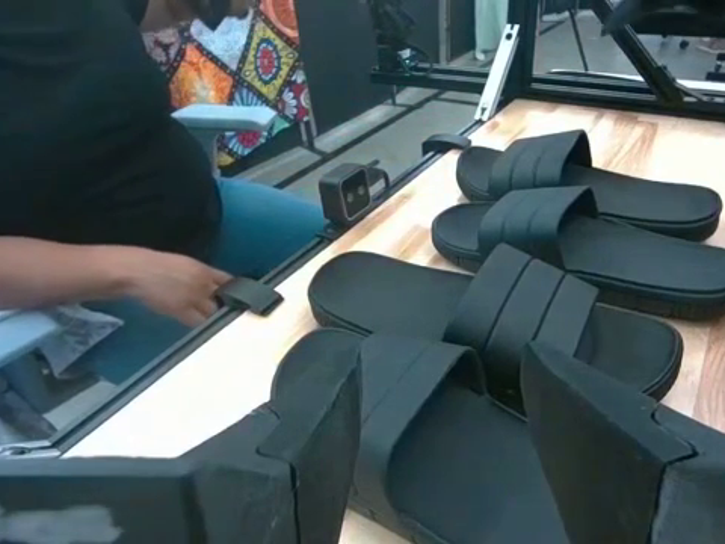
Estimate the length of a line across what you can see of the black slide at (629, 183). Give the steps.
Actual size ≈ 25.6 cm
Edge pixels: (461, 154), (721, 200)
Apparent size = √((721 − 461)² + (200 − 154)²) = 264 px
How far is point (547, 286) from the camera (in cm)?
30.5
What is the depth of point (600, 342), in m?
0.31
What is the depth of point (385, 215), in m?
0.51
